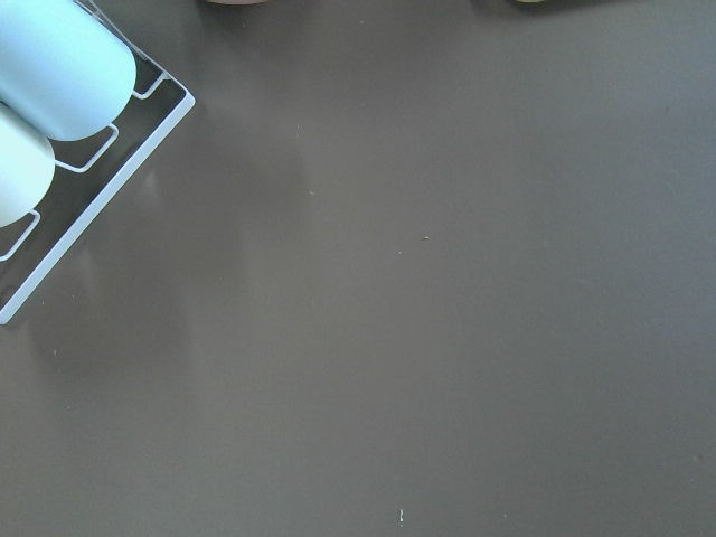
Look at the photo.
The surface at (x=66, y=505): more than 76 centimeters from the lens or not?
No.
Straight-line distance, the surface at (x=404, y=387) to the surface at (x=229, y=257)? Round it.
It comes to 16 centimeters.
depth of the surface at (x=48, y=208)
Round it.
It's about 39 centimeters away.
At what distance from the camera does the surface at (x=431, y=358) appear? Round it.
The depth is 36 centimeters.
